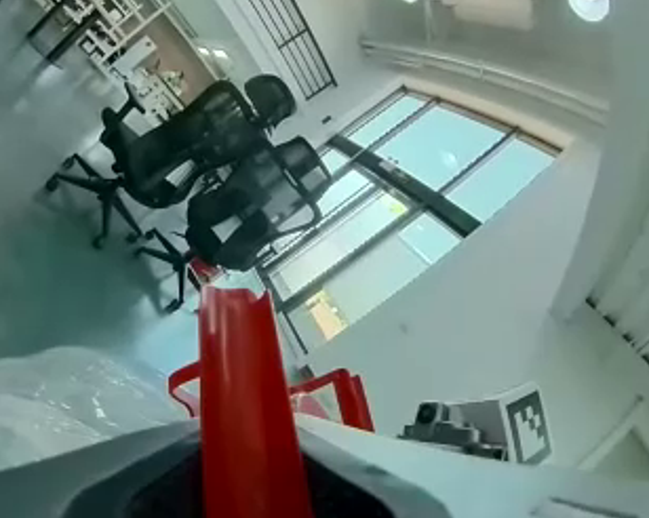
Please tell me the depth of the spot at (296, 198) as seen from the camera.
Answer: Looking through the camera, the spot at (296, 198) is about 153.0 centimetres away.
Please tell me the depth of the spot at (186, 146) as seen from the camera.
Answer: Looking through the camera, the spot at (186, 146) is about 129.7 centimetres away.
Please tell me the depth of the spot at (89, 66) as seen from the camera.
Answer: Looking through the camera, the spot at (89, 66) is about 338.8 centimetres away.
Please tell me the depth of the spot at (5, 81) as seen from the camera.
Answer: Looking through the camera, the spot at (5, 81) is about 116.0 centimetres away.
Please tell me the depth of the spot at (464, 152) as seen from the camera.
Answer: Looking through the camera, the spot at (464, 152) is about 459.4 centimetres away.
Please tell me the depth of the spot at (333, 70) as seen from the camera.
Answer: Looking through the camera, the spot at (333, 70) is about 639.5 centimetres away.
